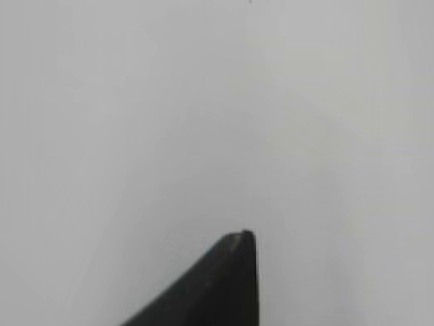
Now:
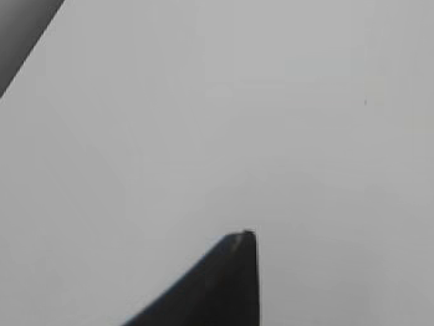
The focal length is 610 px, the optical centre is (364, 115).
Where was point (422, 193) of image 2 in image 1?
[327, 89]
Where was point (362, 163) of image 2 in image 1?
[257, 68]
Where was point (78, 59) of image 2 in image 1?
out of view
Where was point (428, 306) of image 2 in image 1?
[352, 210]
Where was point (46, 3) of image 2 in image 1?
out of view
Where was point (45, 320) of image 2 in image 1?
out of view
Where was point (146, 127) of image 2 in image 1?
out of view
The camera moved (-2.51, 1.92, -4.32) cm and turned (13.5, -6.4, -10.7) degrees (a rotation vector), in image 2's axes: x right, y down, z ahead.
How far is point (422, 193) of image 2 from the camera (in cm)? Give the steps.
Same point in image 1: (327, 89)
Lens distortion: small
Without the rotation = (327, 89) rotated by (-13.5, 6.4, 10.7) degrees = (387, 233)
Disparity in y = 233 − 193 = 40 px
Pixels from centre = 233 − 115 = 118 px
Depth = (focal length × move down − pixels from centre × move ahead) ÷ disparity = (610 × 1.92 − 118 × (-4.32)) ÷ 40 = (1171.2 − (-509.76)) ÷ 40 = 1680.96 ÷ 40 = 42.0 cm
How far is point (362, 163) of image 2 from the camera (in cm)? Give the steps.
Same point in image 1: (257, 68)
Lens distortion: small
Without the rotation = (257, 68) rotated by (-13.5, 6.4, 10.7) degrees = (323, 199)
Disparity in x = 323 − 362 = -39 px
Pixels from centre = 323 − 364 = -41 px
Depth = (focal length × move right − pixels from centre × move ahead) ÷ disparity = (610 × (-2.51) − (-41) × (-4.32)) ÷ (-39) = (-1531.1 − 177.12) ÷ (-39) = -1708.22 ÷ (-39) = 43.8 cm
